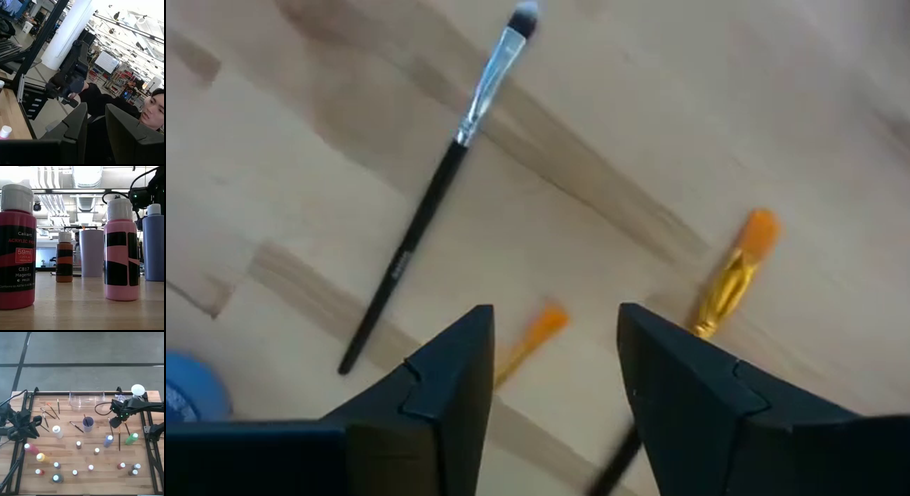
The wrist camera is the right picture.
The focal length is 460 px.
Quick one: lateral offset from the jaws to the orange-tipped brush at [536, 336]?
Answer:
Left: 0.5cm
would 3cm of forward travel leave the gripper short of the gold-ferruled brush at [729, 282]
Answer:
Yes
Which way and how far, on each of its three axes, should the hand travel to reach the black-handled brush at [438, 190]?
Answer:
Left: 4.1cm, up: 1.7cm, forward: 6.9cm
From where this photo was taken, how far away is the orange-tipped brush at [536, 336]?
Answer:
18.3cm
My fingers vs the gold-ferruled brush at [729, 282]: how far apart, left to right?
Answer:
Right: 6.8cm
